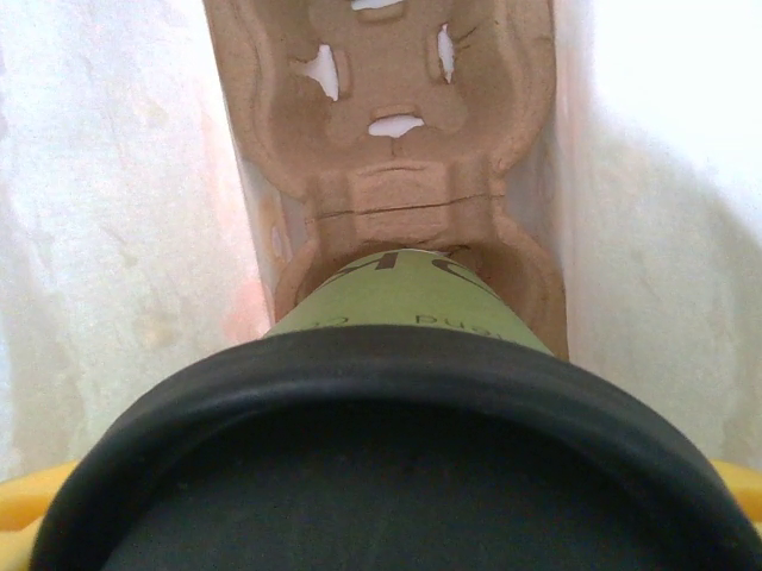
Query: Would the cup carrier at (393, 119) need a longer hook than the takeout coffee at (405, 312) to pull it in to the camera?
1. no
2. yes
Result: 2
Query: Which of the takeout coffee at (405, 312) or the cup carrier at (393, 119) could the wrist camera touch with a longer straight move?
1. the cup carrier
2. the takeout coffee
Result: 1
